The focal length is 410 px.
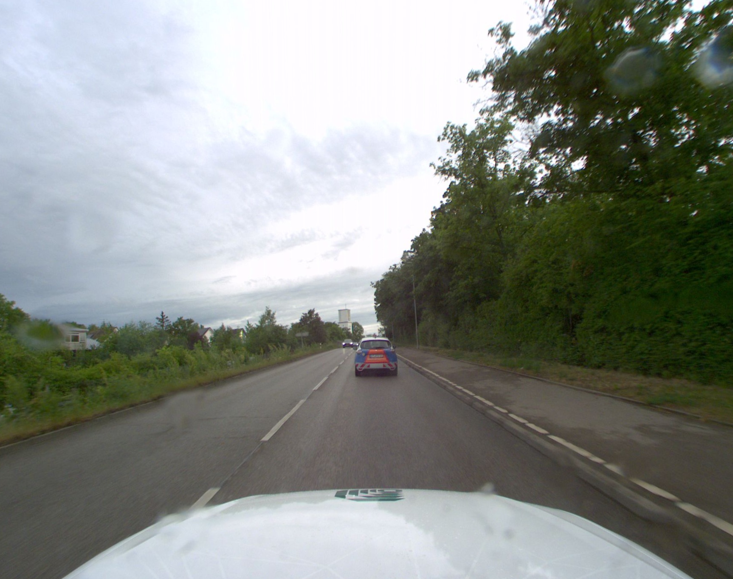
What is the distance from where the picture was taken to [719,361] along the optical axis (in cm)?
769

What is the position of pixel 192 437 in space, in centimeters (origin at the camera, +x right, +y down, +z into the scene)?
(-277, 234, 633)

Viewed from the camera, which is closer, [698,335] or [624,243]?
[698,335]

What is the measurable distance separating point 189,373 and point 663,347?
14516 millimetres

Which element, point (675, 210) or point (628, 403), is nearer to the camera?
point (628, 403)

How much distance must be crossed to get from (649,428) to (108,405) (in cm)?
982

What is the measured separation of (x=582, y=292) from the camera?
489 inches

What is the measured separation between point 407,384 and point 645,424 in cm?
765

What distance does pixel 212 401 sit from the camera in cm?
1018

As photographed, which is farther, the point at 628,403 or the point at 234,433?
the point at 628,403

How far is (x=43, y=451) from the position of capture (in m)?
5.85

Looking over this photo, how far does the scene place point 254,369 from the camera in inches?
769

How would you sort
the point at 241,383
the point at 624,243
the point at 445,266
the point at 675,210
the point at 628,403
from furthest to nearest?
1. the point at 445,266
2. the point at 241,383
3. the point at 624,243
4. the point at 675,210
5. the point at 628,403

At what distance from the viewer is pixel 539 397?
8.30m

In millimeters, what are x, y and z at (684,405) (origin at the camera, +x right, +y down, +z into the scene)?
(4915, 1784, 6264)

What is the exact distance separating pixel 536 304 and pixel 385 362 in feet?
20.3

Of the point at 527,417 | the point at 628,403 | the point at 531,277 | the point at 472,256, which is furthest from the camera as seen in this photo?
the point at 472,256

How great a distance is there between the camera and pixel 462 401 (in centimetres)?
915

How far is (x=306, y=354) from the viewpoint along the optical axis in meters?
37.1

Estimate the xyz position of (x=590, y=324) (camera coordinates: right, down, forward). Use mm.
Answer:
(6495, 1038, 11933)

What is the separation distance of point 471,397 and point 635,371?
436cm

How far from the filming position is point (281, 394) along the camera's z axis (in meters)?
11.1

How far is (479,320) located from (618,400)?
602 inches
